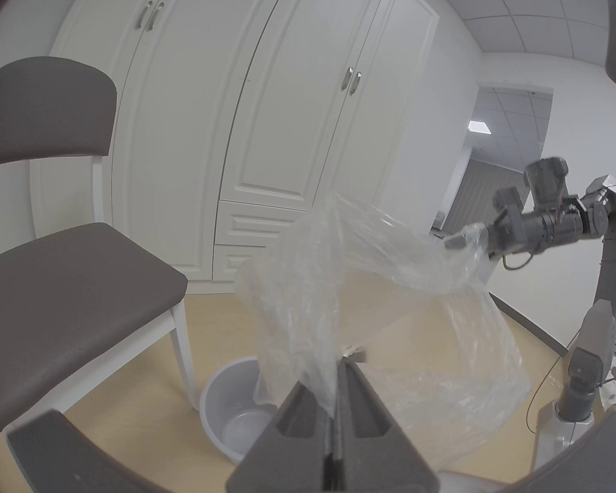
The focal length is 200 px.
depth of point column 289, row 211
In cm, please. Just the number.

88.3

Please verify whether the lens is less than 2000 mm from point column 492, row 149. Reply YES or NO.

NO

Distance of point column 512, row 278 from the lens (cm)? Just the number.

144.4

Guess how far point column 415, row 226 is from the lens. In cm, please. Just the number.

218.1

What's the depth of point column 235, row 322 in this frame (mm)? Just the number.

800

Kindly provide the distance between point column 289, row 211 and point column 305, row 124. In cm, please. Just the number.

36.4

